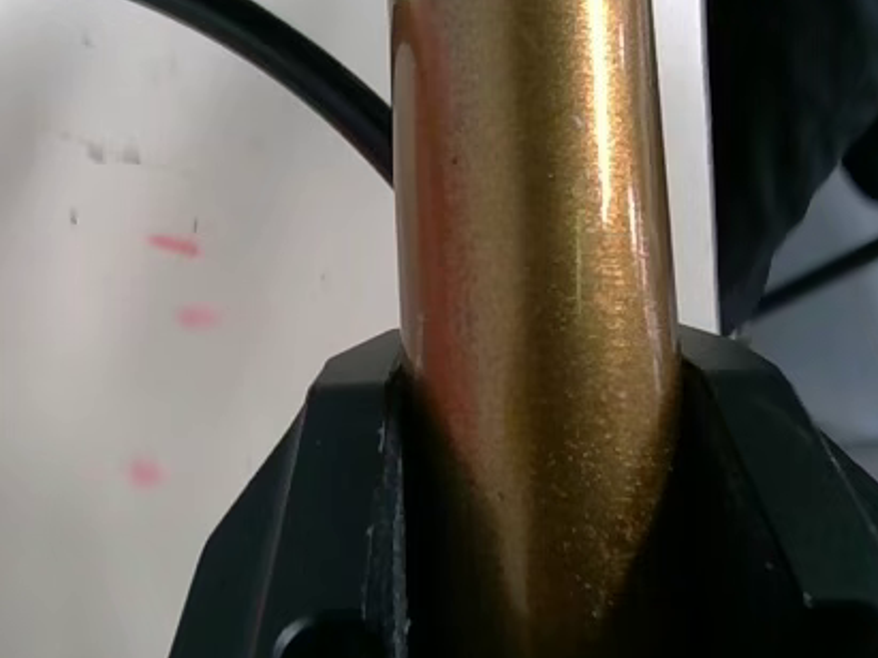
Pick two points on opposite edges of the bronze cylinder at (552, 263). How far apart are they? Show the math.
Actual size ≈ 2.4 cm
Edge pixels: (400, 269), (669, 260)
Size in the image = √((669 − 400)² + (269 − 260)²) = 269 px
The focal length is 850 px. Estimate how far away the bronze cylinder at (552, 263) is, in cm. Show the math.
Distance = focal length × actual size / size in the image = 850 × 2.4 / 269 = 7.6 cm
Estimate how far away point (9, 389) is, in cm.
15.3
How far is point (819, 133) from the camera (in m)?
0.66
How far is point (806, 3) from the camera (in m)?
0.60
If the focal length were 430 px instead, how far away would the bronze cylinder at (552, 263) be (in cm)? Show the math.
Distance = focal length × actual size / size in the image = 430 × 2.4 / 269 = 3.8 cm
